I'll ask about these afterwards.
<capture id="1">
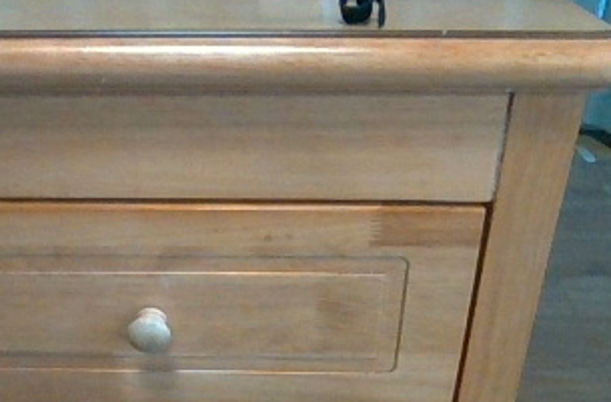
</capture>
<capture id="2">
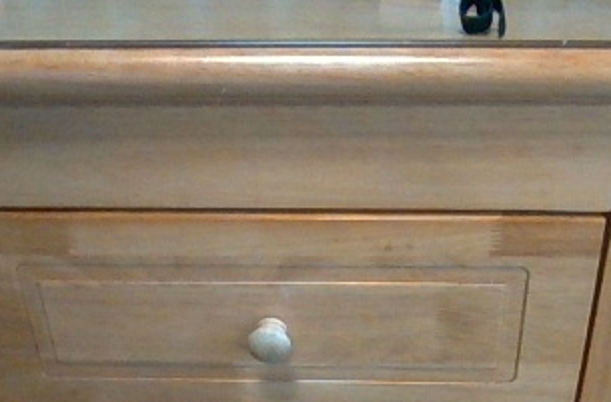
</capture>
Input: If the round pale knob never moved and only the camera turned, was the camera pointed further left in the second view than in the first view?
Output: Yes.
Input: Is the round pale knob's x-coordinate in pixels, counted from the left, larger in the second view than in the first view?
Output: Yes.
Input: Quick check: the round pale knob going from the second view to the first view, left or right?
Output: Left.
